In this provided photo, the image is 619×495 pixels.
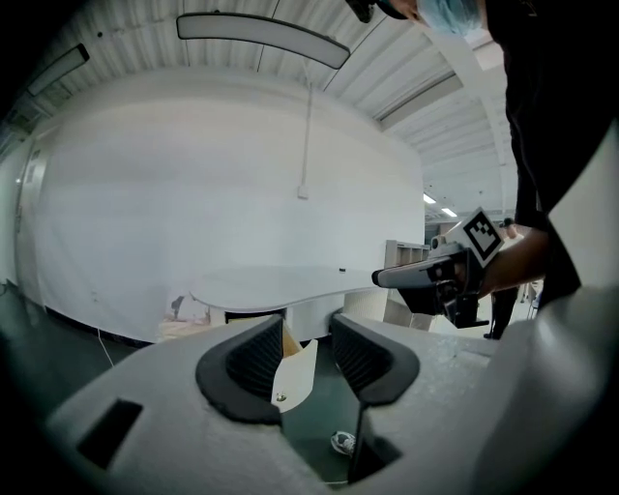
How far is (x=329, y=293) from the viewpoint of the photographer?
60.5cm

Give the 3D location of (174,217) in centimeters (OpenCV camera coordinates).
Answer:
(-91.1, -19.2, 77.0)

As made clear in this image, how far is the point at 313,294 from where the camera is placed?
578 millimetres

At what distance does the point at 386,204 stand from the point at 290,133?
1219mm

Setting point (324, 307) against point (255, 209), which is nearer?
point (255, 209)

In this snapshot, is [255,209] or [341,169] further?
[341,169]

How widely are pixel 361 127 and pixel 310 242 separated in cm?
146.9

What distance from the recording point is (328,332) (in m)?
1.265

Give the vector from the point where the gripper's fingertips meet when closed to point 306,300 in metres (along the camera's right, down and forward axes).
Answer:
(-0.021, 0.157, 0.428)

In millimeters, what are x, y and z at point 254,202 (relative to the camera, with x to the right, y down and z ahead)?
(-387, -305, 977)

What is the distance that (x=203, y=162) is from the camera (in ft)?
2.674

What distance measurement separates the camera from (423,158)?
199.8cm

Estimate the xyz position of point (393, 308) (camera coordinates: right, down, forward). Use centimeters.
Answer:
(88.0, 67.0, 134.1)

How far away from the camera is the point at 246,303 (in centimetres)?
43.5

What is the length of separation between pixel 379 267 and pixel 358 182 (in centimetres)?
91.9

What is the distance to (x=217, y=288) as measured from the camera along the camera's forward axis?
508 millimetres

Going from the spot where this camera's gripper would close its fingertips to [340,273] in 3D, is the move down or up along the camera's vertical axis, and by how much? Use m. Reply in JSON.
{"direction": "down", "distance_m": 0.146}

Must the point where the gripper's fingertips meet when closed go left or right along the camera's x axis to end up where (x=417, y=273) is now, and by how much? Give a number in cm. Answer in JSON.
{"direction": "right", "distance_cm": 13.1}

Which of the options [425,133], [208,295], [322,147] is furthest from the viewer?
[425,133]

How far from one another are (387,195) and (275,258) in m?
1.400

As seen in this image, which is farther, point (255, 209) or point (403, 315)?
point (403, 315)

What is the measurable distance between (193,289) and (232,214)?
24.03 inches

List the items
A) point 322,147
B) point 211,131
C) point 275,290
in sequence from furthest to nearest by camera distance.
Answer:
point 322,147, point 211,131, point 275,290

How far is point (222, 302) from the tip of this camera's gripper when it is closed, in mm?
436

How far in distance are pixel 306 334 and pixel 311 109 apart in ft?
6.938

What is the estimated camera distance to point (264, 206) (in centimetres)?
100.4

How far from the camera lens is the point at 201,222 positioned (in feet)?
2.779
